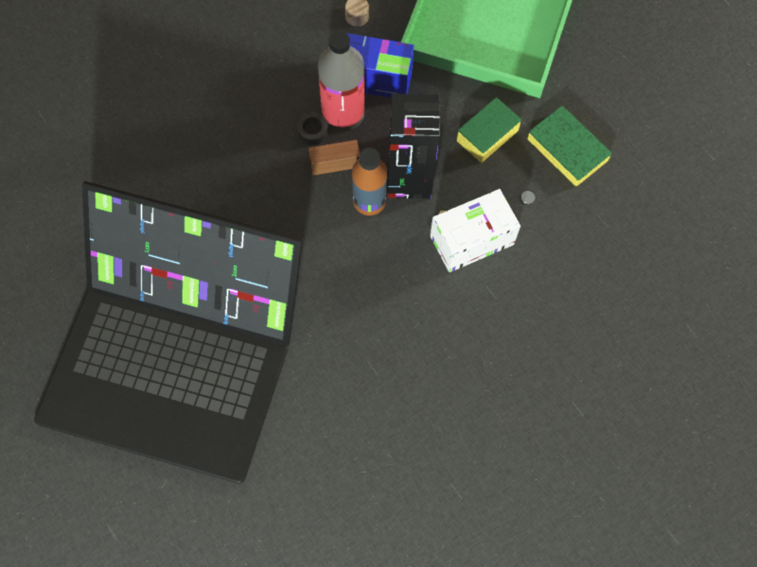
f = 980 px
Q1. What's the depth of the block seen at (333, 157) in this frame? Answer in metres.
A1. 1.5 m.

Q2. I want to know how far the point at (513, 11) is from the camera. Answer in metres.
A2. 1.7 m.

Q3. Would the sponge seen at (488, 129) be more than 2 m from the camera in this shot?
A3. No.

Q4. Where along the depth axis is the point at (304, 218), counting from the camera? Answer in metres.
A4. 1.5 m.

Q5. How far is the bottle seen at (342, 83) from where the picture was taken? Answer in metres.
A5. 1.5 m.

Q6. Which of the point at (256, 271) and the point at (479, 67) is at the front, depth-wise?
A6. The point at (256, 271).

